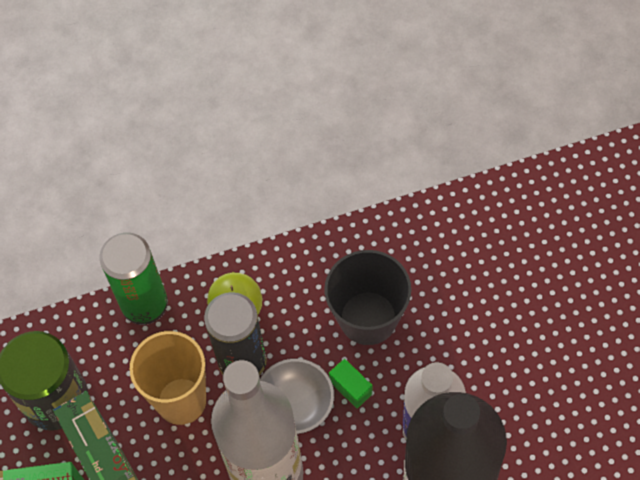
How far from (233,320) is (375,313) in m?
0.202

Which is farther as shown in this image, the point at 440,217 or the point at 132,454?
the point at 440,217

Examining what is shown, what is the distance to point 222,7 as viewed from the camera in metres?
2.645

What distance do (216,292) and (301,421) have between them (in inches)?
6.54

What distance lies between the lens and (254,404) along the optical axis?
1.151m

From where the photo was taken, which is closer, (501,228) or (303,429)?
(303,429)

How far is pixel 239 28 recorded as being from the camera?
2622 mm

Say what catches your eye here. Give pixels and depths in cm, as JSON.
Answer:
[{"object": "cup", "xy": [171, 376], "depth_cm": 142.9}, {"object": "can", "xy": [134, 278], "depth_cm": 135.9}]

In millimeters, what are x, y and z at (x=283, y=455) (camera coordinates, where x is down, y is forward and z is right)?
(202, 1241, -34)

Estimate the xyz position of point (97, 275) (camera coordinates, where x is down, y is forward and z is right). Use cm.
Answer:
(6.4, 240.1, -40.4)

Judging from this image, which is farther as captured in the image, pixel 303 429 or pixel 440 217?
pixel 440 217

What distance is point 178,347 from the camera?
4.507 feet

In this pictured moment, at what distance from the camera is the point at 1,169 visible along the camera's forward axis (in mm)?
2504

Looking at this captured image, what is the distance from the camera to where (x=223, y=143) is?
2510mm

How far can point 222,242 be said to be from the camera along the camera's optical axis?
242.0cm

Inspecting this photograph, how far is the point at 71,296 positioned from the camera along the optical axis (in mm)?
2385

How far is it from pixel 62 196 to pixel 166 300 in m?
1.062

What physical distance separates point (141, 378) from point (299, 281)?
8.84 inches
